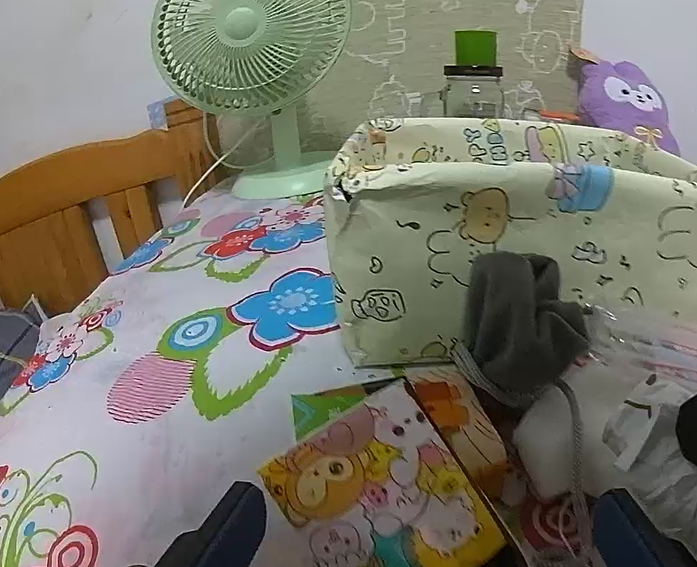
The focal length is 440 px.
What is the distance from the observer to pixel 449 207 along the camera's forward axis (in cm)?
16.5

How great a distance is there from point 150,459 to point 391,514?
0.132 m

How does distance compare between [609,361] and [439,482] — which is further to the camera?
[609,361]

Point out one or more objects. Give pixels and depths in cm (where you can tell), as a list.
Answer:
- pale green cartoon box [637,224]: 15.7 cm
- cartoon tissue pack [402,524]: 9.9 cm
- gray drawstring pouch [523,324]: 13.5 cm
- gray string [573,438]

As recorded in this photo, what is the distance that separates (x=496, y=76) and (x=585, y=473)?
1.574 ft

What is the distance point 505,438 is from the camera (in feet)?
0.495

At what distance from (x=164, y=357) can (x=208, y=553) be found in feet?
0.630

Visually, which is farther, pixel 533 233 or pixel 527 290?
pixel 533 233

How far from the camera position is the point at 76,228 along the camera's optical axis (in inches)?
28.85

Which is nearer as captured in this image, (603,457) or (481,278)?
(603,457)

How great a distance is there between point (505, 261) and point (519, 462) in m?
0.077

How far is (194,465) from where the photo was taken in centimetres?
17.3

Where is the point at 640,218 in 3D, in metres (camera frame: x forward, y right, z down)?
(0.156, 0.121, -0.033)

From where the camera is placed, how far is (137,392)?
0.735ft

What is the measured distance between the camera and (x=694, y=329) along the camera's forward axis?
159mm

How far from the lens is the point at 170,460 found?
176 mm

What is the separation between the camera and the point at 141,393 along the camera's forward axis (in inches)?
8.75

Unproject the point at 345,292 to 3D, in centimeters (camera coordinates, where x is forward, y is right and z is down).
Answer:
(19.0, -0.1, 0.4)
